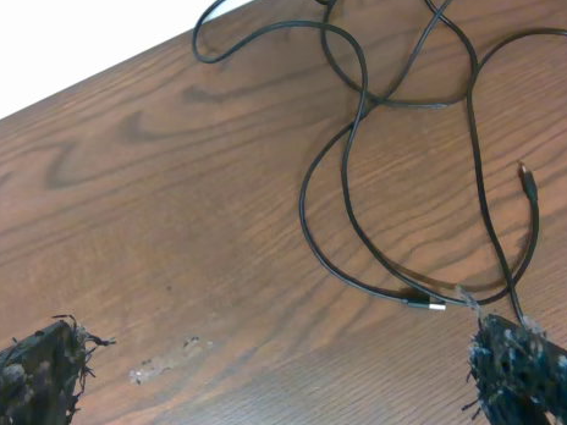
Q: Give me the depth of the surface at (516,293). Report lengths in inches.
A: 13.8 inches.
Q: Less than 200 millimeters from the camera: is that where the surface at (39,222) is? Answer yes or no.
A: no
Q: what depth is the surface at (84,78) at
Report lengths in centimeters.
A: Roughly 42.0 centimeters from the viewpoint.
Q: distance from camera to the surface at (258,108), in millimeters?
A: It's 403 millimeters away.
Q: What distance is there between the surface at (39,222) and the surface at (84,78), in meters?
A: Straight line: 0.162 meters.
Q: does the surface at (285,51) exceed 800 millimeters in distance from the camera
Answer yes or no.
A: no
